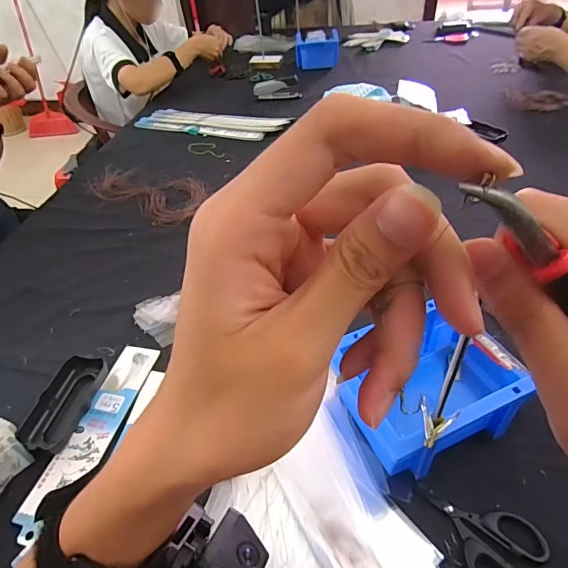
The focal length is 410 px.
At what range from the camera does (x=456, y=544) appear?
1.115ft

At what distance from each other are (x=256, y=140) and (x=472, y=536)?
87.4 cm

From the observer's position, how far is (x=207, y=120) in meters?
1.09

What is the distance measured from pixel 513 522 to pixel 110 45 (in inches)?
60.70

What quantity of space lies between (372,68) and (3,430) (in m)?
1.39

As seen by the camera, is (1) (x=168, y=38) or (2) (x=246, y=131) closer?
(2) (x=246, y=131)

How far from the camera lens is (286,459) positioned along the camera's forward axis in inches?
15.01

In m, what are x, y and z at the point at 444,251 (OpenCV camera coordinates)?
(0.049, -0.010, 0.125)

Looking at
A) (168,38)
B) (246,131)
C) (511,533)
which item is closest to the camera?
(511,533)

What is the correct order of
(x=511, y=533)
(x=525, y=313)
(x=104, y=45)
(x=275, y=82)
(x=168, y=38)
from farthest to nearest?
(x=168, y=38) → (x=104, y=45) → (x=275, y=82) → (x=511, y=533) → (x=525, y=313)

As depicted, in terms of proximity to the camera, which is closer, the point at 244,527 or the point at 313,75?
the point at 244,527

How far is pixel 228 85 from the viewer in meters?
1.27

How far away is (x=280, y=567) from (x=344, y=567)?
0.169 feet

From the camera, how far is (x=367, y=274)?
0.408 feet

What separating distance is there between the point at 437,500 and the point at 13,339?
591 mm

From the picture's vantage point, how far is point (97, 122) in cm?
144.0

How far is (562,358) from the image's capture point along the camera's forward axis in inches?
5.11

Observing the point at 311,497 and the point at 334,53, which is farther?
the point at 334,53

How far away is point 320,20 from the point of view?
1950mm

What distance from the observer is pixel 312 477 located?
0.37 metres

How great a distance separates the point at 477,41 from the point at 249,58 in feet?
2.84

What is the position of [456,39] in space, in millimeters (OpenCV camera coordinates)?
(672, -955, 1613)

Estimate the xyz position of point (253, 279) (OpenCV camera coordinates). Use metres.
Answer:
(-0.009, -0.002, 0.126)
